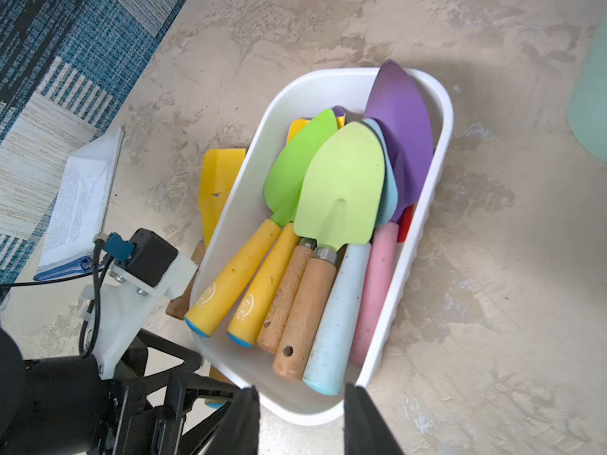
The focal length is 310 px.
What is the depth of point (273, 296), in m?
0.24
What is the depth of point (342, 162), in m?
0.25
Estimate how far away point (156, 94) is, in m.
0.53
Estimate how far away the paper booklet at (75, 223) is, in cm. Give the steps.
Physical span ≈ 24.3 cm
Edge pixels: (61, 276), (98, 138)
Span in the image = sqrt((98 - 61)^2 + (276 - 138)^2) = 143 px
Distance from the camera = focal length * physical span / span in the image = 310 * 24.3 / 143 = 52.7 cm
